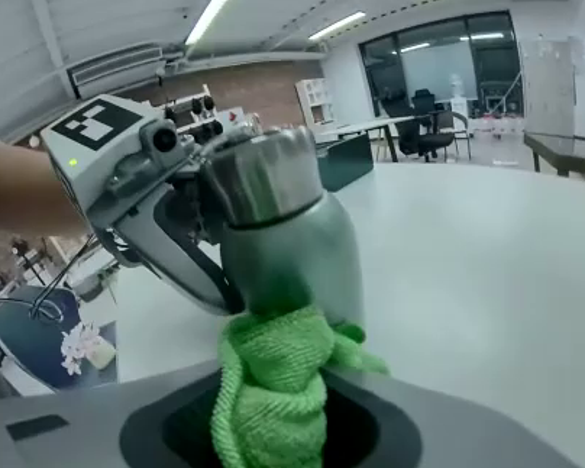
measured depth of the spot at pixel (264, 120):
4.4 metres
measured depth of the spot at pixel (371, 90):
4.9 metres
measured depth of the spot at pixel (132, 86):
2.7 metres
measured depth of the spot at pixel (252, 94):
4.1 metres
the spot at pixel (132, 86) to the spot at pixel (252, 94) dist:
2.3 metres
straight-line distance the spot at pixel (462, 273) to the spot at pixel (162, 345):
0.3 metres
